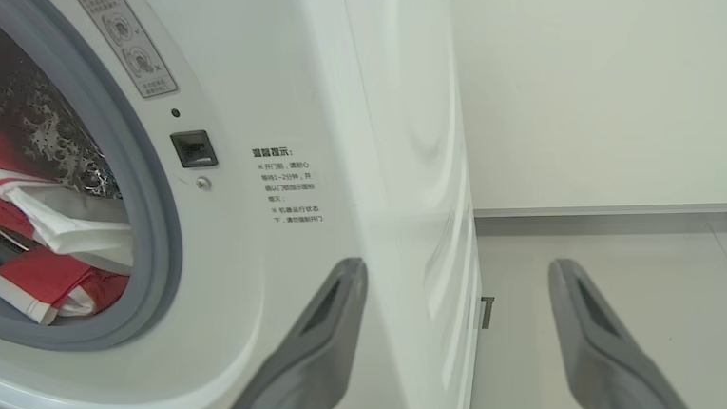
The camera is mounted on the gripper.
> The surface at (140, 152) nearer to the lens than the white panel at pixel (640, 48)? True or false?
True.
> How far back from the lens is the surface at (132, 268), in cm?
35.1 cm.
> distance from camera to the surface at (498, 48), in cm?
79.0 cm.
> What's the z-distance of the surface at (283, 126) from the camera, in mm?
246 mm.
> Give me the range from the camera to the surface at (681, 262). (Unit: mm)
782 mm.
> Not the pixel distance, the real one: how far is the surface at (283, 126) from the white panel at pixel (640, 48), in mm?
719 mm.
